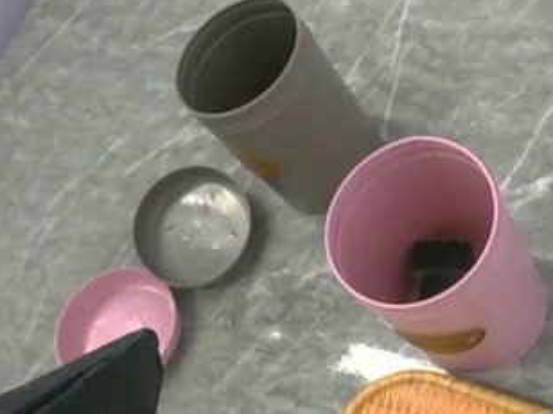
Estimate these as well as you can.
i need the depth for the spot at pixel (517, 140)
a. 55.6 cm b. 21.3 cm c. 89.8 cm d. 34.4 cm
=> a
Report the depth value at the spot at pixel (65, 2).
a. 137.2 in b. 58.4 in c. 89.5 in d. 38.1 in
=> d
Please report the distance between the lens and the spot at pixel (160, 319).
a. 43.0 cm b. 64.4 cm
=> b
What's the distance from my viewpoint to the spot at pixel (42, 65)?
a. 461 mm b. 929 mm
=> b
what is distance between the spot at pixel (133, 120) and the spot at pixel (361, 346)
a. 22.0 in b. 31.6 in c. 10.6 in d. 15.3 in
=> d
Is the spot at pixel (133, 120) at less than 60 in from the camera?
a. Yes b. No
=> a
